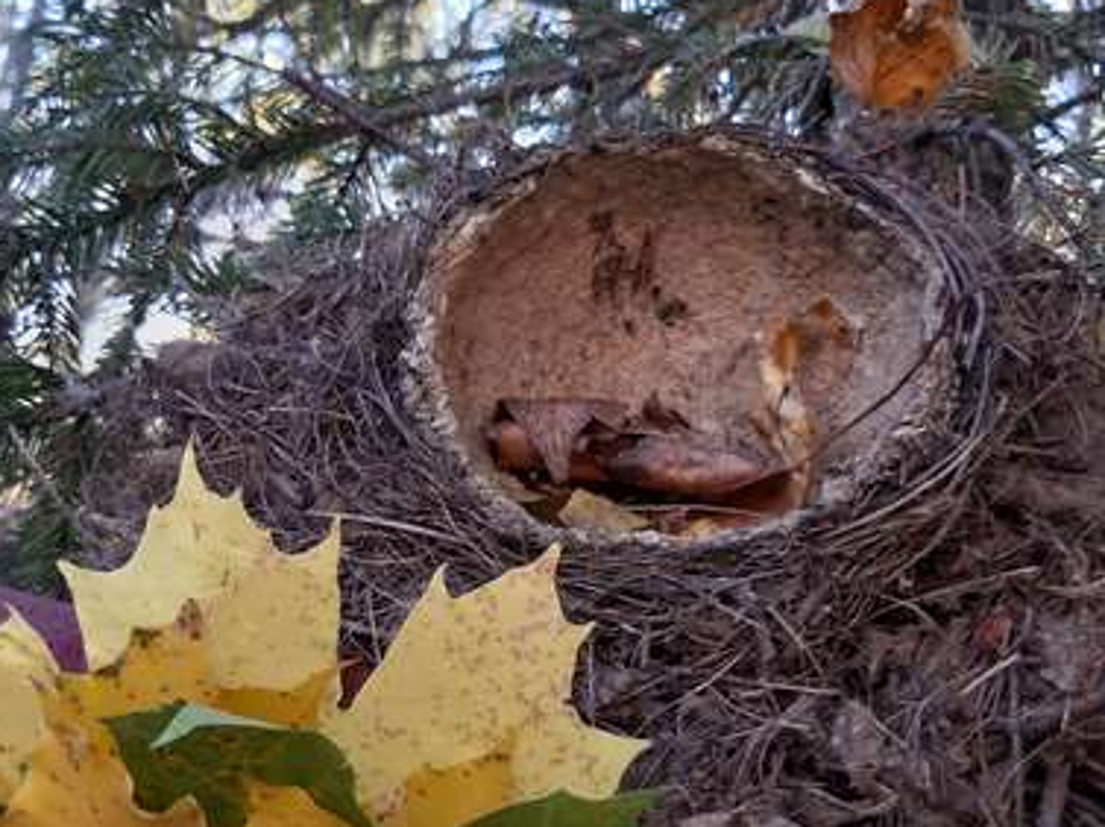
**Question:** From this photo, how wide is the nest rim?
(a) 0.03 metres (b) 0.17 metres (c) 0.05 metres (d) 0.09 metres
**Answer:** (d)

